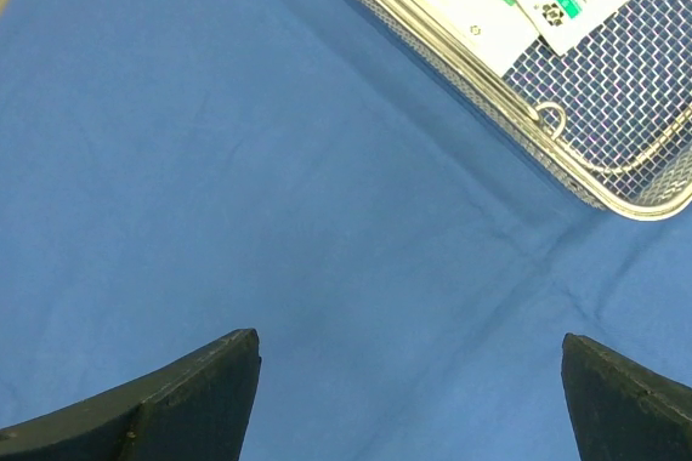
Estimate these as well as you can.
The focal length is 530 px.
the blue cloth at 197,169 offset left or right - left 13.4 cm
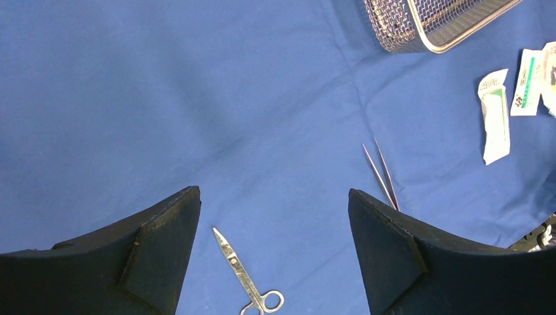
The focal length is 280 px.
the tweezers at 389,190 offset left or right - right 14.5 cm
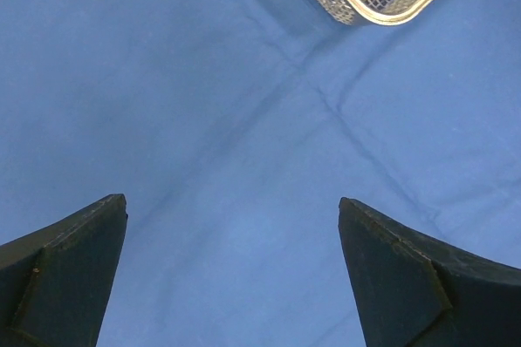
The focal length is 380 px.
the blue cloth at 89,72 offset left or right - left 11.1 cm
